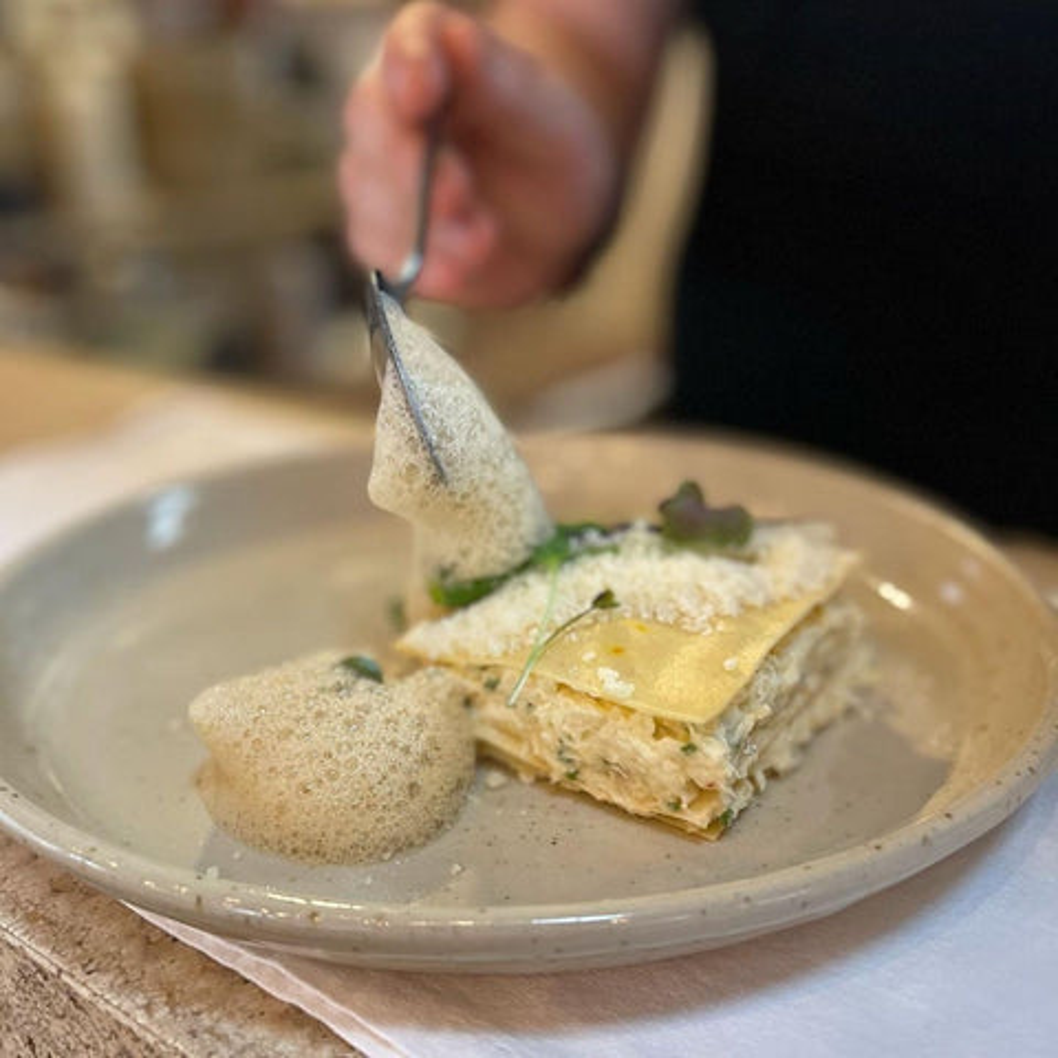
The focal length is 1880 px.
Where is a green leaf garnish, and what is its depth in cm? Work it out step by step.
Pixel: (536, 558)
Edge pixels: (435, 600), (607, 530)
Size in the image = √((607 − 435)² + (600 − 530)²) = 186 px
Physical size ≈ 5.0 cm
Depth = focal length × physical size ÷ size in the image = 1880 × 5.0 ÷ 186 = 50.5 cm
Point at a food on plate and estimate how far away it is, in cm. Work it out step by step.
Pixel: (541, 655)
Edge pixels: (197, 715), (845, 602)
Size in the image = √((845 − 197)² + (715 − 602)²) = 658 px
Physical size ≈ 16.4 cm
Depth = focal length × physical size ÷ size in the image = 1880 × 16.4 ÷ 658 = 46.9 cm
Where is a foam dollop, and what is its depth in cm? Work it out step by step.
Pixel: (468, 457)
Edge pixels: (384, 296), (494, 574)
Size in the image = √((494 − 384)² + (574 − 296)²) = 299 px
Physical size ≈ 7.8 cm
Depth = focal length × physical size ÷ size in the image = 1880 × 7.8 ÷ 299 = 49.0 cm
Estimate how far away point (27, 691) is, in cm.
50.7
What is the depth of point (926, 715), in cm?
48.4
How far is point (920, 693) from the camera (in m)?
0.50
